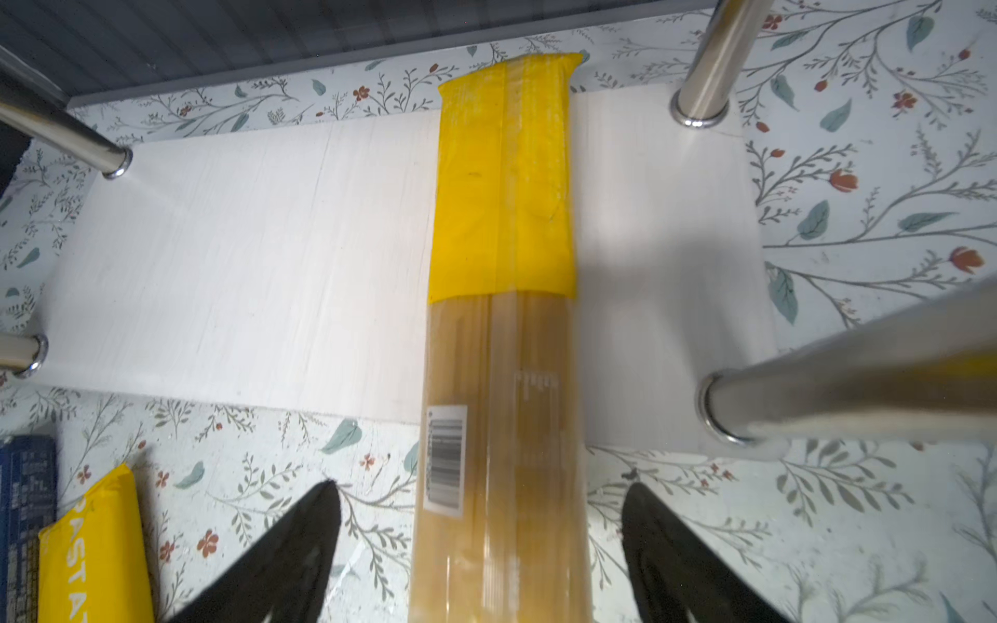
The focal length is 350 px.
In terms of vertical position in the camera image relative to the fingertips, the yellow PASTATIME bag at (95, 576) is further down.
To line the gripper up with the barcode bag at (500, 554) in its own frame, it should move 1 cm right and 5 cm down.
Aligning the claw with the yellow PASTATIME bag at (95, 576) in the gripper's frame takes 25 cm left and 17 cm down.
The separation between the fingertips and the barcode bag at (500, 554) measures 5 cm.
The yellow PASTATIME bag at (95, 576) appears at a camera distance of 23 cm.
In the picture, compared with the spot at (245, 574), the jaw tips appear higher.
